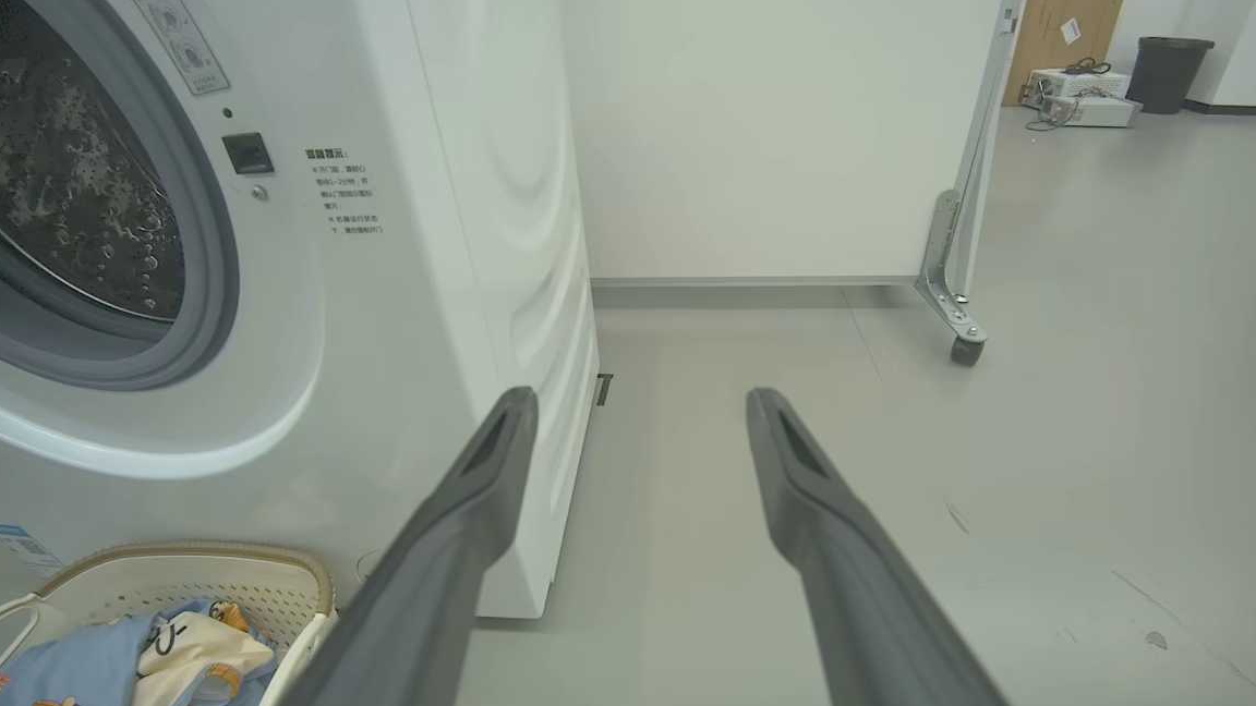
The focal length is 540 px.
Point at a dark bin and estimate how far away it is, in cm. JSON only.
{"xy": [1169, 73], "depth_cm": 199.3}
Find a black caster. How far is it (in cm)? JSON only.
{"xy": [965, 351], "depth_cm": 83.6}
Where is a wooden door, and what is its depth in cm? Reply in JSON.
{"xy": [1067, 19], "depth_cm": 215.3}
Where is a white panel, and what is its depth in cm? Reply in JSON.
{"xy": [774, 128], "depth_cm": 81.2}
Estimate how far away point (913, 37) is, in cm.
72.9
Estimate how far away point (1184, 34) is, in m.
2.105
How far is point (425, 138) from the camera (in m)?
0.294
